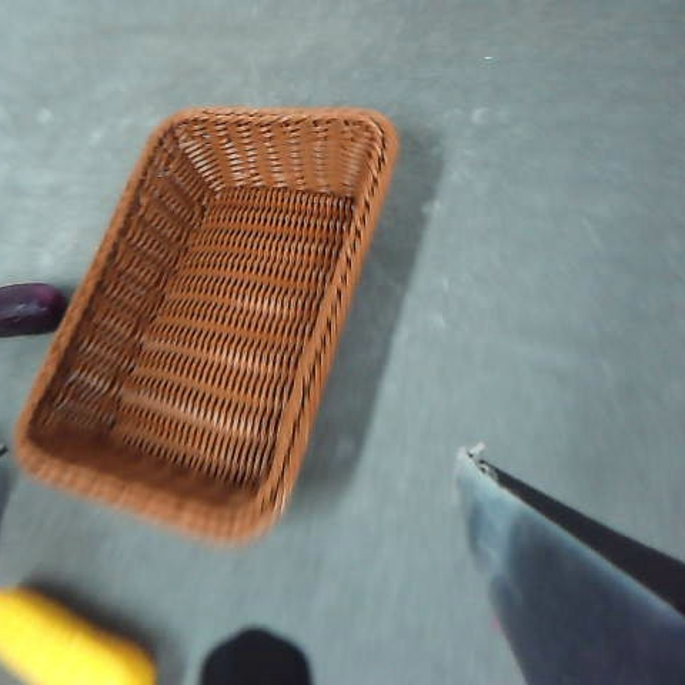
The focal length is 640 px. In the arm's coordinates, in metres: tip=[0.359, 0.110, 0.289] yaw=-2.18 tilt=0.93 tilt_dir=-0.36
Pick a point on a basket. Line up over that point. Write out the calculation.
Basket: pixel (171, 406)
Going straight down, the gripper lands at: (398, 619)
Error right in the image ≈ -0.135 m
Error up in the image ≈ 0.136 m
Image right, in the arm's axes = (cos(yaw), sin(yaw)) = (cos(-2.18), sin(-2.18)) = (-0.572, -0.820)
Image up, in the arm's axes = (-sin(yaw), cos(yaw)) = (0.820, -0.572)
Move = error right * image right + error up * image up = -0.135 * (-0.572, -0.820) + 0.136 * (0.820, -0.572) = (0.189, 0.033) m
New position = tip + move = (0.359, 0.110) + (0.189, 0.033) = (0.548, 0.143) m
Distance to move = sqrt(0.189^2 + 0.033^2) = 0.192 m
Already lined up (within 0.02 m)? 0.192 >= 0.02, so no
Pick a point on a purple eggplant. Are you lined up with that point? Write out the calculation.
Purple eggplant: pixel (23, 307)
Going straight down, the gripper lands at: (398, 619)
Error right in the image ≈ -0.256 m
Error up in the image ≈ 0.225 m
Image right, in the arm's axes = (cos(yaw), sin(yaw)) = (cos(-2.18), sin(-2.18)) = (-0.572, -0.820)
Image up, in the arm's axes = (-sin(yaw), cos(yaw)) = (0.820, -0.572)
Move = error right * image right + error up * image up = -0.256 * (-0.572, -0.820) + 0.225 * (0.820, -0.572) = (0.331, 0.081) m
New position = tip + move = (0.359, 0.110) + (0.331, 0.081) = (0.690, 0.191) m
Distance to move = sqrt(0.331^2 + 0.081^2) = 0.341 m
Lined up (within 0.02 m)? 0.341 >= 0.02, so no
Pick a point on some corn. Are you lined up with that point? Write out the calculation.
Corn: pixel (47, 645)
Going straight down, the gripper lands at: (398, 619)
Error right in the image ≈ -0.198 m
Error up in the image ≈ -0.011 m
Image right, in the arm's axes = (cos(yaw), sin(yaw)) = (cos(-2.18), sin(-2.18)) = (-0.572, -0.820)
Image up, in the arm's axes = (-sin(yaw), cos(yaw)) = (0.820, -0.572)
Move = error right * image right + error up * image up = -0.198 * (-0.572, -0.820) + (-0.011) * (0.820, -0.572) = (0.104, 0.169) m
New position = tip + move = (0.359, 0.110) + (0.104, 0.169) = (0.463, 0.279) m
Distance to move = sqrt(0.104^2 + 0.169^2) = 0.198 m
Lined up (within 0.02 m)? 0.198 >= 0.02, so no
